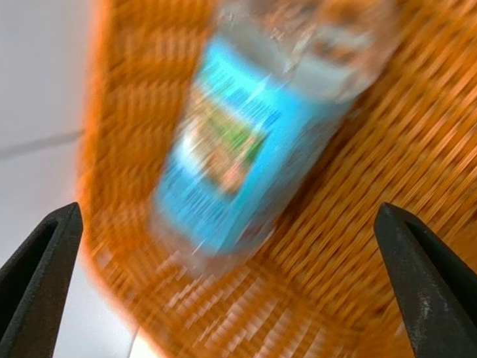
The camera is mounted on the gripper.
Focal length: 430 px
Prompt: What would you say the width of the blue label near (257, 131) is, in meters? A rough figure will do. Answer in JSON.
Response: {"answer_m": 0.06}

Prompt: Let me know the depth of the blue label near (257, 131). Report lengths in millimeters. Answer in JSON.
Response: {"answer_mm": 163}

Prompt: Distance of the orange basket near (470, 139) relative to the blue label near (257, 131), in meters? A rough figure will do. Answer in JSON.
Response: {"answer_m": 0.08}

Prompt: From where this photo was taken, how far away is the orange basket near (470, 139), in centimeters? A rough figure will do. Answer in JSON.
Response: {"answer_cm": 17}

